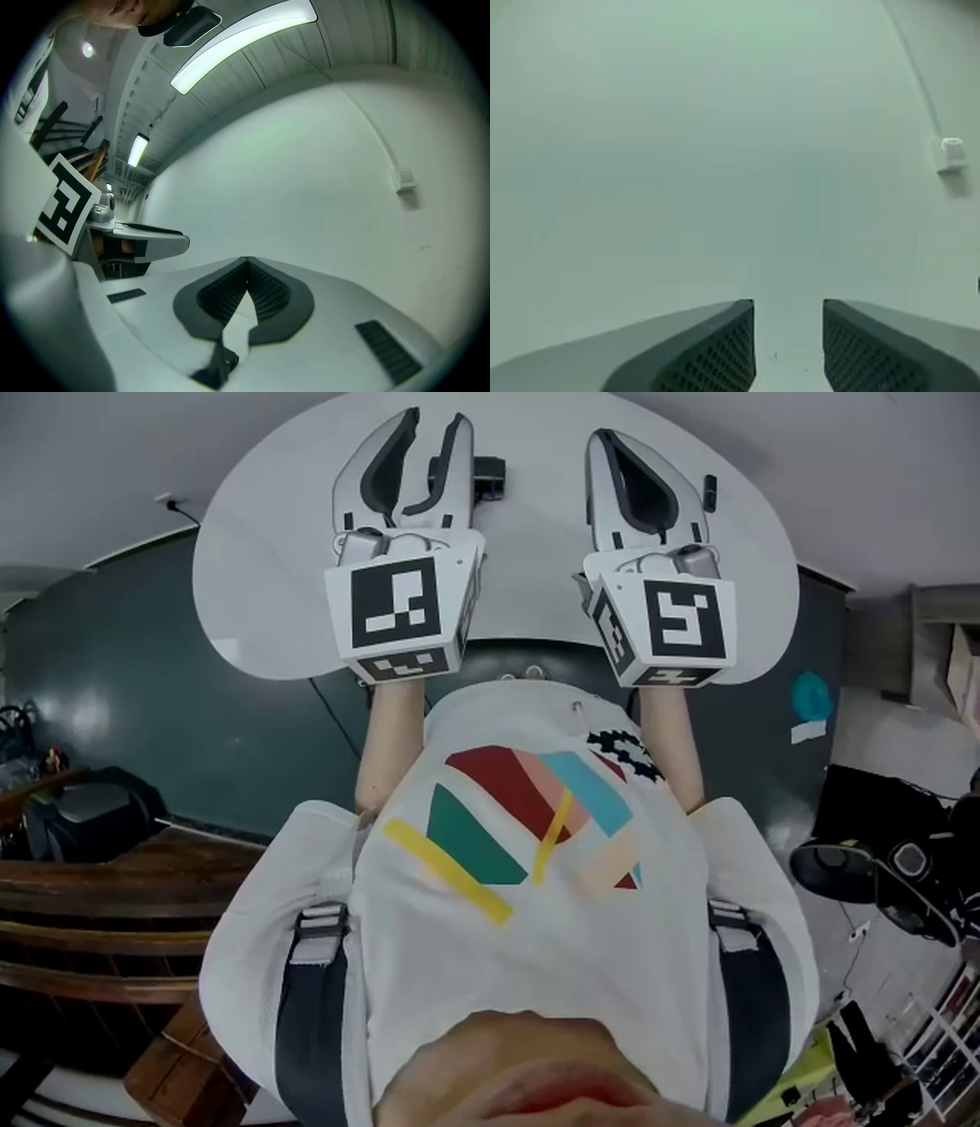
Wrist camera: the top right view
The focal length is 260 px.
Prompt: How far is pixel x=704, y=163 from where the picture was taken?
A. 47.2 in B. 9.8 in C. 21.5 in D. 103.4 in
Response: C

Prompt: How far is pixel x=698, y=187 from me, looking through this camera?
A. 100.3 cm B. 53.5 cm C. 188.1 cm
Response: B

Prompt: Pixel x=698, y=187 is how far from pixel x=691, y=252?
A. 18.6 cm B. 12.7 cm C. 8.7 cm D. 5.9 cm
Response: B

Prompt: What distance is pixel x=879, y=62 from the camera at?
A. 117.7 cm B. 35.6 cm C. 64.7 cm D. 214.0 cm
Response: C

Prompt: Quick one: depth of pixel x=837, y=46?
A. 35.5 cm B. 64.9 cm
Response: B

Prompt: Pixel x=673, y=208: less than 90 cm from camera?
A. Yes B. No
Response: A

